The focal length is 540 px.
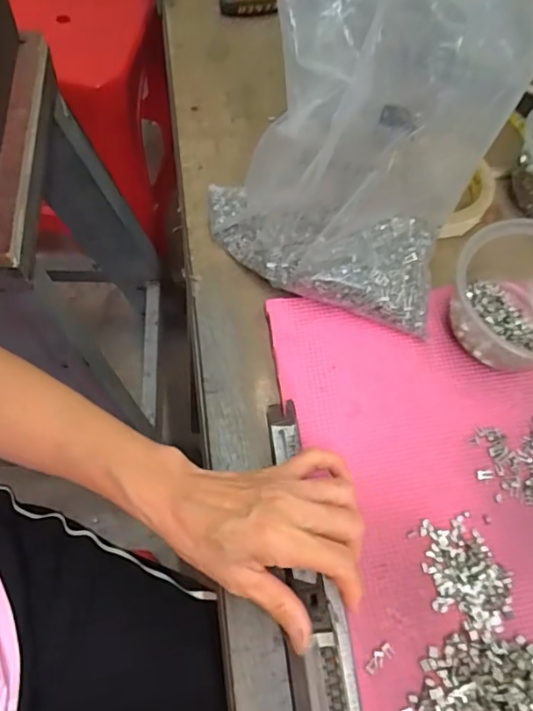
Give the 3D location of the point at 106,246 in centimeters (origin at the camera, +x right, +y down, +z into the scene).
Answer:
(-27.1, -18.0, 90.9)

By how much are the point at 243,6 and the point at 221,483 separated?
500 millimetres

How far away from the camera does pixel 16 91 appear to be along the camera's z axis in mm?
552

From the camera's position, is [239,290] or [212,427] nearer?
[212,427]

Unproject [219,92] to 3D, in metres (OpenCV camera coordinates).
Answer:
(-0.048, -0.253, 0.548)

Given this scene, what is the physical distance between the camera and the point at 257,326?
0.46 meters

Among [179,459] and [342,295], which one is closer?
[179,459]

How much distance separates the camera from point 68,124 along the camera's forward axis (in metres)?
0.70

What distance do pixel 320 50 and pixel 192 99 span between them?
7.44 inches

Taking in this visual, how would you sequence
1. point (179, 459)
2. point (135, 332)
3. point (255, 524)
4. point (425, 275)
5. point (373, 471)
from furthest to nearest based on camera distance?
point (135, 332) > point (425, 275) > point (373, 471) > point (179, 459) > point (255, 524)

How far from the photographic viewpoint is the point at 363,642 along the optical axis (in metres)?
0.35

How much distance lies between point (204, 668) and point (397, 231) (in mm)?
436

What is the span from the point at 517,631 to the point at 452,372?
0.19 metres

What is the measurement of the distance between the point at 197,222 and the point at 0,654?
389mm

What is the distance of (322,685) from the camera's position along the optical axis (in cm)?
32.7

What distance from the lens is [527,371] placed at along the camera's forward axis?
44.8 centimetres

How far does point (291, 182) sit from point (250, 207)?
41mm

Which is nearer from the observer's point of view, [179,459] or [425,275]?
[179,459]

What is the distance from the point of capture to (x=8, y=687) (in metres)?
0.38

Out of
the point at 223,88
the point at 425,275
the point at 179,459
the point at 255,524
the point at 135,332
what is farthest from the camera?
the point at 135,332

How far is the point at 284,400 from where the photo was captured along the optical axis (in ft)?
1.36

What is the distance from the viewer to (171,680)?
1.632 feet

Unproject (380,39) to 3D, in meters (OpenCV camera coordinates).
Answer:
(0.065, -0.185, 0.346)
